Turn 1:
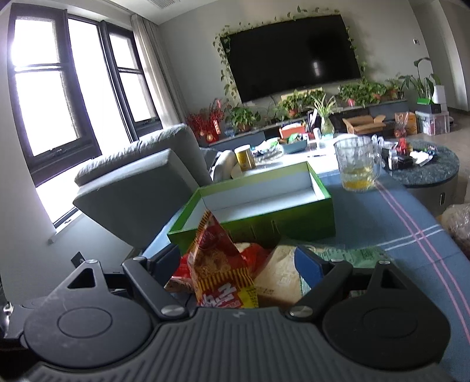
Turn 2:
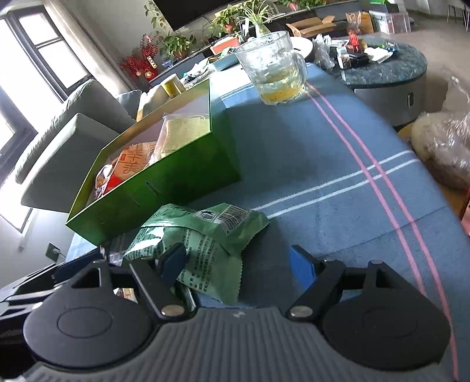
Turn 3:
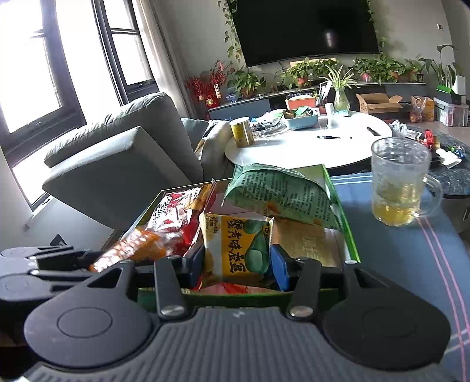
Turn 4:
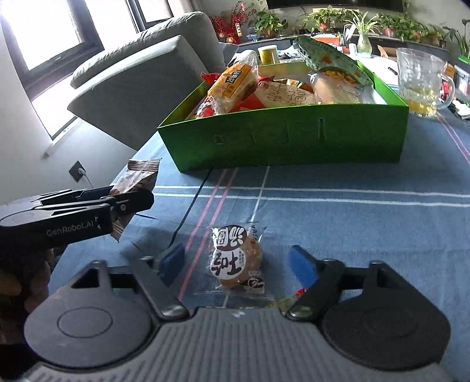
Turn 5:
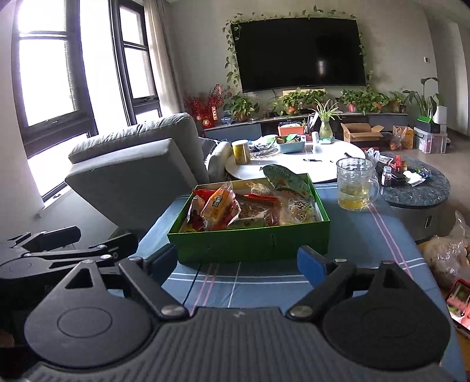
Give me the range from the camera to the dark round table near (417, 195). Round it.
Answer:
The dark round table near (417, 195) lies at roughly 2 feet from the camera.
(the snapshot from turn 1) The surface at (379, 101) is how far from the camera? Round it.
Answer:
In camera coordinates, the surface at (379, 101) has a depth of 7 feet.
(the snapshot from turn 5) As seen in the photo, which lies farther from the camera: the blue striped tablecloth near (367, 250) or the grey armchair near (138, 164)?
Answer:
Looking at the blue striped tablecloth near (367, 250) and the grey armchair near (138, 164), the one further back is the grey armchair.
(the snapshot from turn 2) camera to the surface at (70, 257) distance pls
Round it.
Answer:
The distance between the lens and the surface at (70, 257) is 1 foot.
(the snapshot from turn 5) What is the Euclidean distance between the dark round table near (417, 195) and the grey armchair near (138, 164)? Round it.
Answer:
The distance of the dark round table near (417, 195) from the grey armchair near (138, 164) is about 4 feet.
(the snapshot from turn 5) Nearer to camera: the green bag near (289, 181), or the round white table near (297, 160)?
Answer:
Comparing how far the green bag near (289, 181) and the round white table near (297, 160) are from the camera, the nearer is the green bag.
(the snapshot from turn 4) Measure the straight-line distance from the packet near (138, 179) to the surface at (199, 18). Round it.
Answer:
The actual distance between the packet near (138, 179) and the surface at (199, 18) is close to 2 feet.
